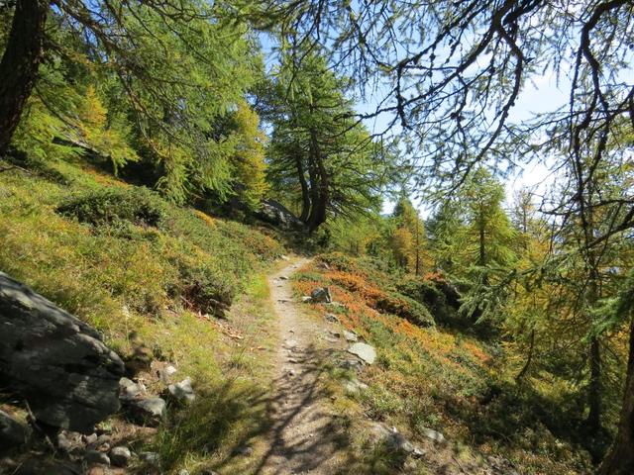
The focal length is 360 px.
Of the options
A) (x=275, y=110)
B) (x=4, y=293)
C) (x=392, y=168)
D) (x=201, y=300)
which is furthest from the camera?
(x=275, y=110)

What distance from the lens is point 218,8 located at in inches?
202

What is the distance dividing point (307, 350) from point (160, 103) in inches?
231

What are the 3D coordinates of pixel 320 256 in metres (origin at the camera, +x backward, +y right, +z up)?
(-22.12, 0.21, -1.19)

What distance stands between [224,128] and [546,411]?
94.1ft

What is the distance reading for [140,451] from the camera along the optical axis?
12.0 ft

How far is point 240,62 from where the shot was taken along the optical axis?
20.4ft

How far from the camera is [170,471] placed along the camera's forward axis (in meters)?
3.60

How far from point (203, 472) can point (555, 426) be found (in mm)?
11053

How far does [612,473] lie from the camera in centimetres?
279

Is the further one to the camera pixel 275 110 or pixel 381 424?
pixel 275 110

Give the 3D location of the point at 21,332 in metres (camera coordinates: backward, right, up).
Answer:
(-3.21, -2.63, -0.84)

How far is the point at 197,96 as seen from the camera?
6191 mm

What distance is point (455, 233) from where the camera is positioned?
4.66m

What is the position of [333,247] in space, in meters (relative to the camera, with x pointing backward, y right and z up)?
(-30.14, 1.37, -0.87)

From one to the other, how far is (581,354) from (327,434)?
7.71 meters

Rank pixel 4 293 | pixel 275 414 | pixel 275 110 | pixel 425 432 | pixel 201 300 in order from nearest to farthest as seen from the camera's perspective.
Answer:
1. pixel 4 293
2. pixel 275 414
3. pixel 425 432
4. pixel 201 300
5. pixel 275 110

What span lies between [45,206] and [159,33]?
5.97 m

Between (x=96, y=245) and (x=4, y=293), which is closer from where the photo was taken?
(x=4, y=293)

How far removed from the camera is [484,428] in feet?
27.3

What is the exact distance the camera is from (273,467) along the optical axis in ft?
14.0

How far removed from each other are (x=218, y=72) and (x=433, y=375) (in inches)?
353
